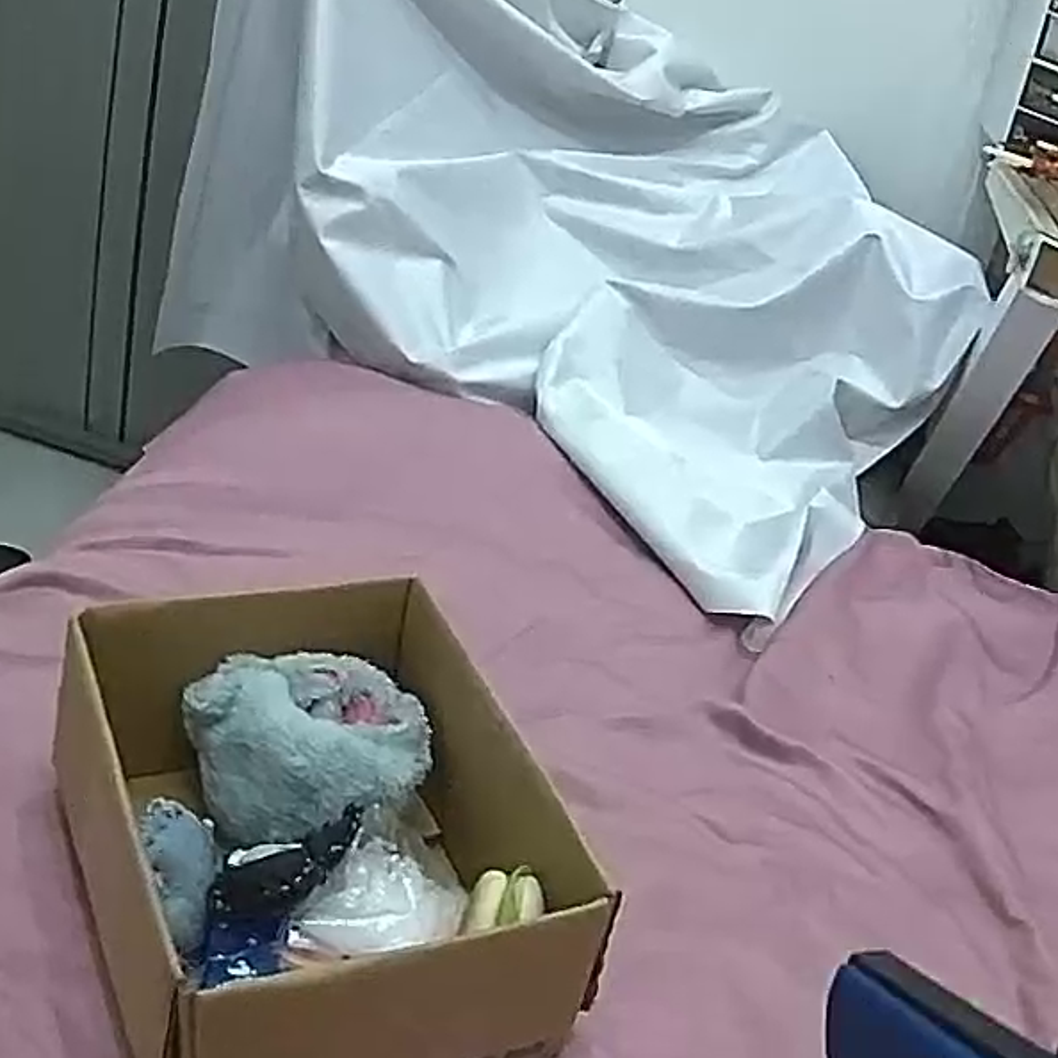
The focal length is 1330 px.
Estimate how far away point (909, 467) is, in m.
1.040
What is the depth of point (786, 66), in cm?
114.9
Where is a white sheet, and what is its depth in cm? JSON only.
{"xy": [458, 170], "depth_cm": 96.2}
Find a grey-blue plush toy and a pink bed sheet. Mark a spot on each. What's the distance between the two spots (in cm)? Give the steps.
Grey-blue plush toy: at (300, 740), depth ~ 51.7 cm
Pink bed sheet: at (1012, 789), depth ~ 65.2 cm
Offset across the image ~ 36.8 cm
Depth offset = 65.2 - 51.7 = 13.5 cm
Total distance = sqrt(offset across the image**2 + depth offset**2) = sqrt(36.8**2 + 13.5**2) = 39.2 cm
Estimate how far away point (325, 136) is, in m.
0.892
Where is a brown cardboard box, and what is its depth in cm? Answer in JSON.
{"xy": [259, 1055], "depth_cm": 41.2}
